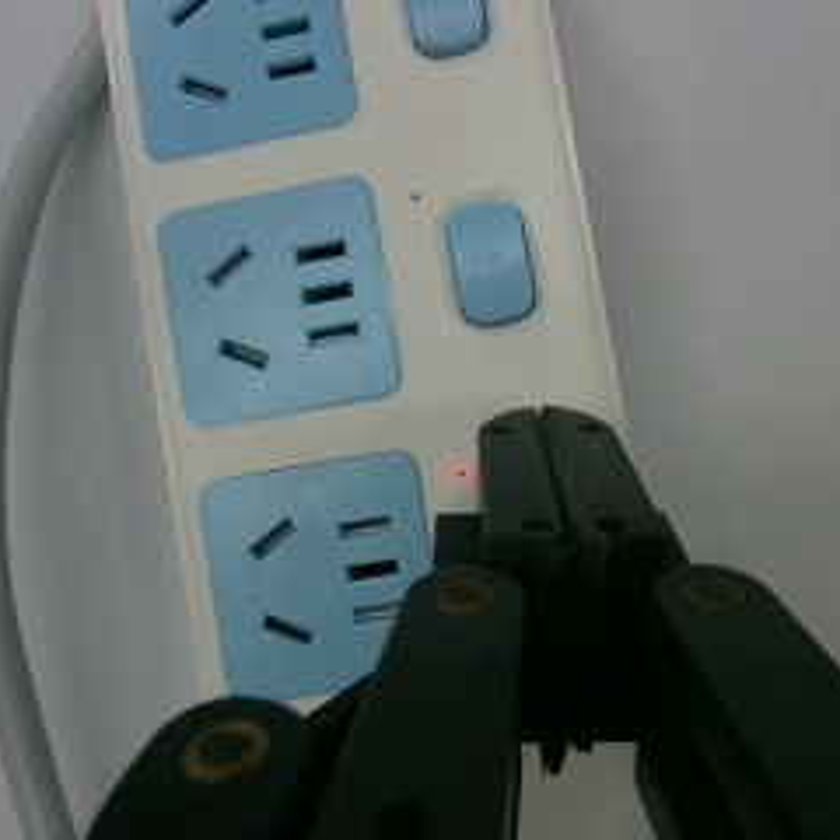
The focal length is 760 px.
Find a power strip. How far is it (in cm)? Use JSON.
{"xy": [369, 271], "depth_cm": 11.5}
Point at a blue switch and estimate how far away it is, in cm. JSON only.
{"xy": [488, 250], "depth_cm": 11.3}
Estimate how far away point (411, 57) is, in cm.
11.6
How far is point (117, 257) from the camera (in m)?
0.148
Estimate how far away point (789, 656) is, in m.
0.062
